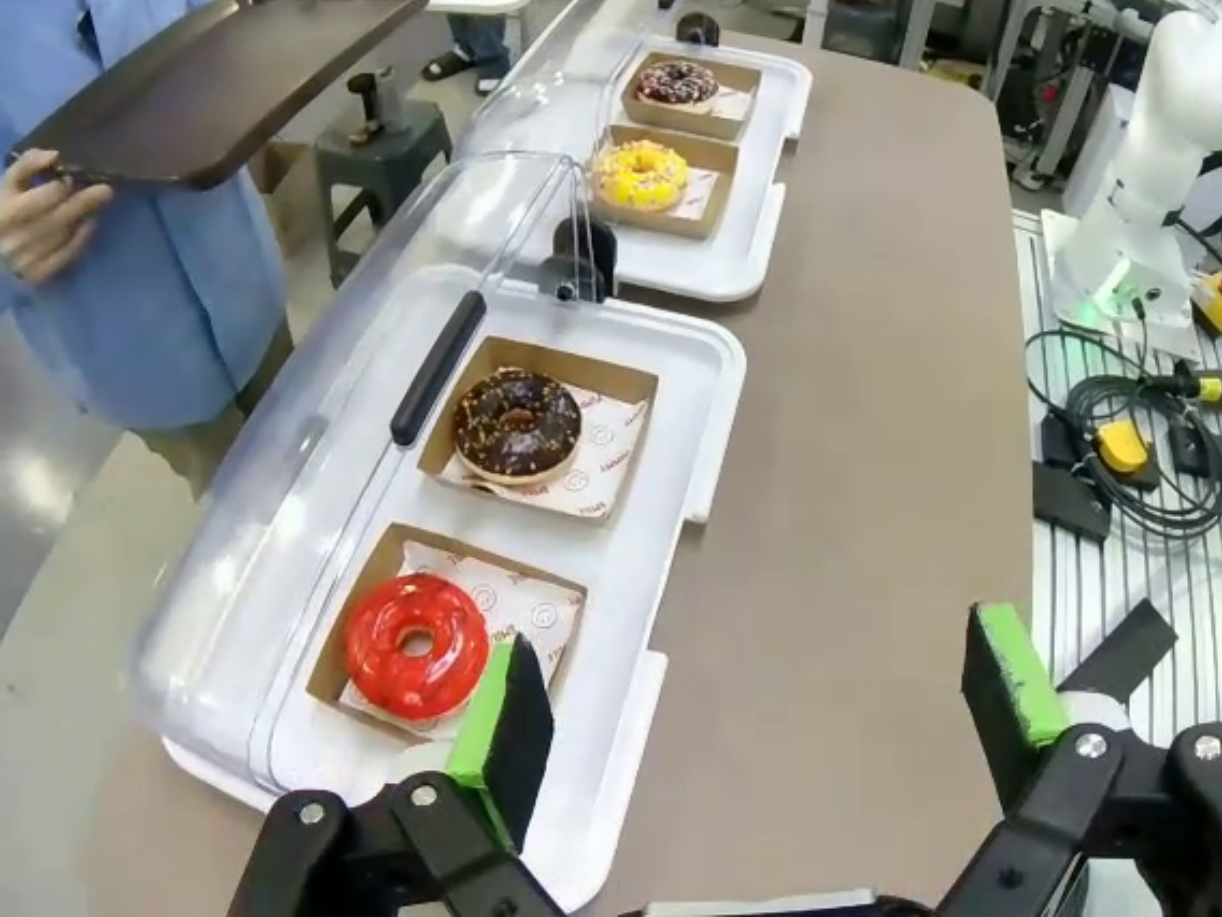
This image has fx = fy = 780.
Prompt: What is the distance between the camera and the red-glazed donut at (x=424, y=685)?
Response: 42.0 cm

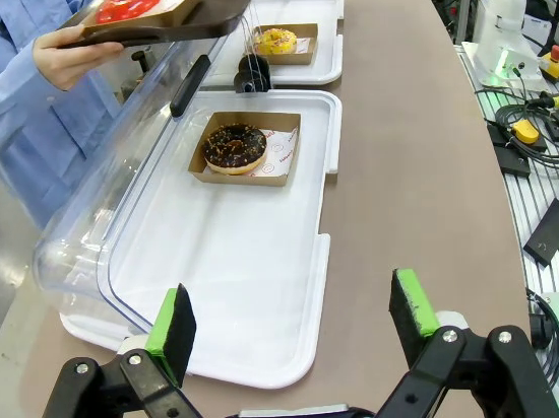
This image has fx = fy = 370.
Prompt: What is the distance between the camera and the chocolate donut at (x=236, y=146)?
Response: 52.6 cm

